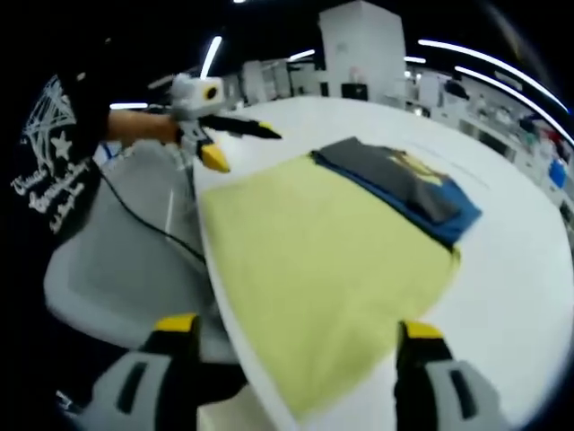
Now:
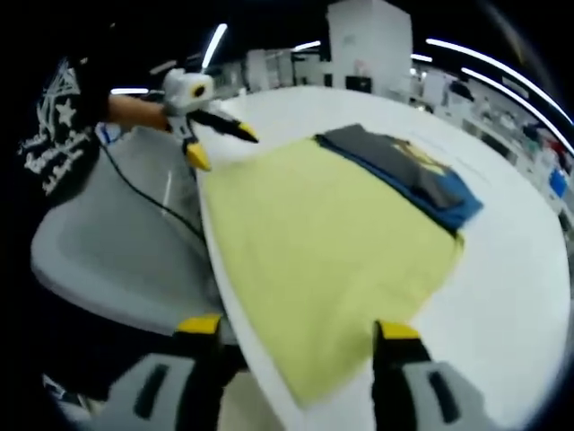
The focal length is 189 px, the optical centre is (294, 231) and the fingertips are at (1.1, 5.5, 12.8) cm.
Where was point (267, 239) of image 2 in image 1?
[264, 260]
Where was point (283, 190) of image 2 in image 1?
[280, 212]
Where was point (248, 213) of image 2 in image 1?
[246, 235]
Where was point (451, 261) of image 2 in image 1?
[447, 276]
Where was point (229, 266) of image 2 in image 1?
[227, 286]
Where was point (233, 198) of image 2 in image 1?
[232, 221]
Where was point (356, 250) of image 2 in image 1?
[351, 271]
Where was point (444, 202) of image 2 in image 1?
[440, 215]
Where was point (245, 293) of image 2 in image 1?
[243, 310]
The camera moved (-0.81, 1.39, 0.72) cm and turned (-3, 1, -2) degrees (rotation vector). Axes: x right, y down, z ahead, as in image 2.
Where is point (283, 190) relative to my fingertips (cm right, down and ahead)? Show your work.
Same point in image 1: (280, 212)
Lens distortion: small
With the camera's turn undone = (280, 212) rotated by (3, -1, 2) degrees = (277, 201)
Disparity in y = 201 − 190 = 11 px
Pixels from centre = 201 − 231 = -30 px
Depth = (focal length × move down − pixels from centre × move ahead) ÷ disparity = (189 × 1.39 − (-30) × 0.72) ÷ 11 = (262.71 − (-21.6)) ÷ 11 = 284.31 ÷ 11 = 25.8 cm
Right of the camera = (x − centre x) × depth ÷ focal length = (283 − 294) × 25.8 ÷ 189 = -1.5 cm
Down from the camera = (y − centre y) × depth ÷ focal length = (190 − 231) × 25.8 ÷ 189 = -5.6 cm
Offset = (right, down, depth) − fingertips = (-1.5, -5.6, 25.8) − (1.1, 5.5, 12.8) = (-2.6, -11.1, 13.0) cm
Between the fingers? no
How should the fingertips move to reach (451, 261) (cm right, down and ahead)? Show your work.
Same point in image 1: (447, 276)
Lens distortion: too large to triangulate
Depth by eye ≈ 15.1 cm
Right of the camera ≈ 17.1 cm
Down from the camera ≈ 3.3 cm
Offset = (right, down, depth) − fingertips = (17.1, 3.3, 15.1) − (1.1, 5.5, 12.8) = (16.0, -2.2, 2.3) cm
Between the fingers? no
